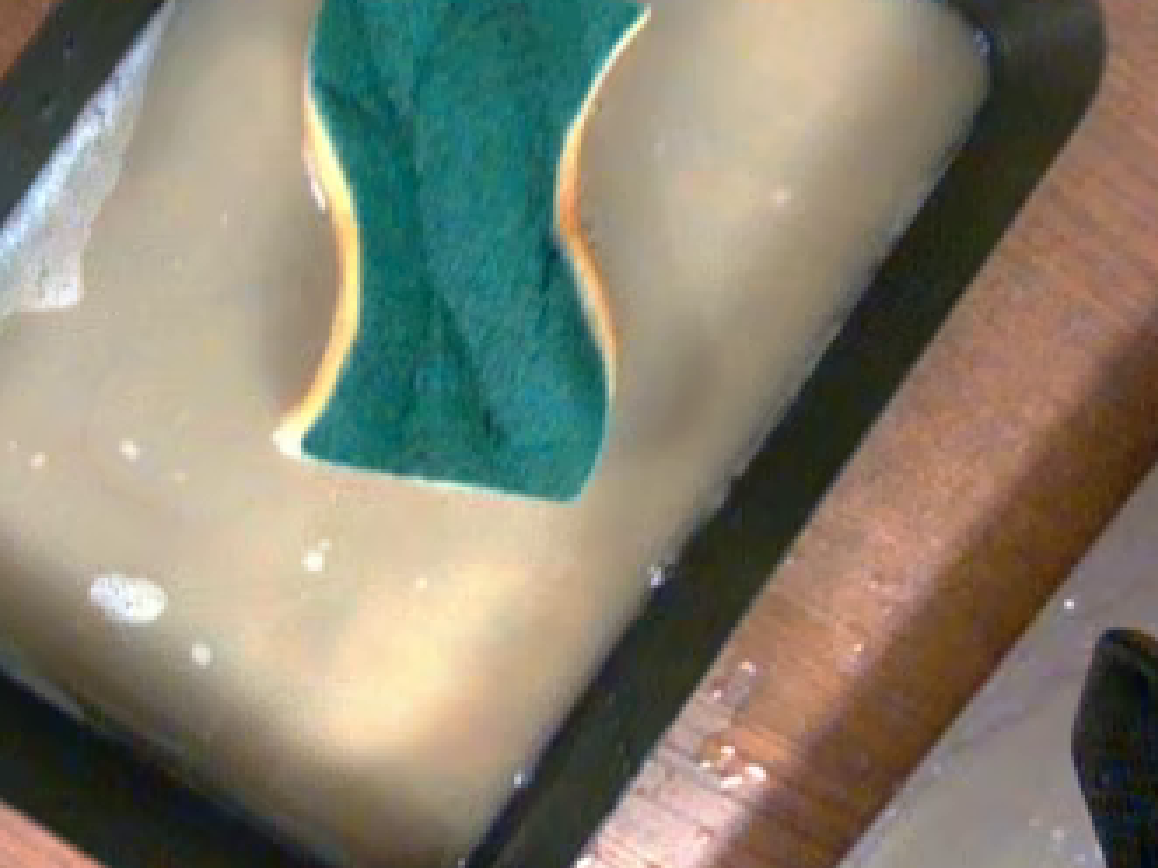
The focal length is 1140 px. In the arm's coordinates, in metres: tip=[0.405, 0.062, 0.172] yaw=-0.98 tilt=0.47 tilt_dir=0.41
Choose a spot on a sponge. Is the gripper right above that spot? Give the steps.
Sponge: at (474, 36)
Going straight down, the gripper lands at: (457, 464)
Offset right in the picture ≈ 0.002 m
Offset up in the picture ≈ 0.090 m
Picture right, in the arm's axes = (cos(yaw), sin(yaw)) = (cos(-0.98), sin(-0.98)) = (0.557, -0.830)
Picture up, in the arm's axes = (-sin(yaw), cos(yaw)) = (0.830, 0.557)
Move = offset right * picture right + offset up * picture up = 0.002 * (0.557, -0.830) + 0.090 * (0.830, 0.557) = (0.076, 0.048) m
Goal = tip + move = (0.405, 0.062) + (0.076, 0.048) = (0.481, 0.110) m
Length of the move = sqrt(0.076^2 + 0.048^2) = 0.090 m
Lined up (within 0.02 m)? 0.090 >= 0.02, so no
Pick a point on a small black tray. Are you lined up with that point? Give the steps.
Small black tray: at (155, 827)
Going straight down, the gripper lands at: (457, 464)
Offset right in the picture ≈ -0.065 m
Offset up in the picture ≈ -0.081 m
Picture right, in the arm's axes = (cos(yaw), sin(yaw)) = (cos(-0.98), sin(-0.98)) = (0.557, -0.830)
Picture up, in the arm's axes = (-sin(yaw), cos(yaw)) = (0.830, 0.557)
Move = offset right * picture right + offset up * picture up = -0.065 * (0.557, -0.830) + (-0.081) * (0.830, 0.557) = (-0.103, 0.009) m
Goal = tip + move = (0.405, 0.062) + (-0.103, 0.009) = (0.302, 0.071) m
Length of the move = sqrt((-0.103)^2 + 0.009^2) = 0.103 m
Lined up (within 0.02 m)? 0.103 >= 0.02, so no
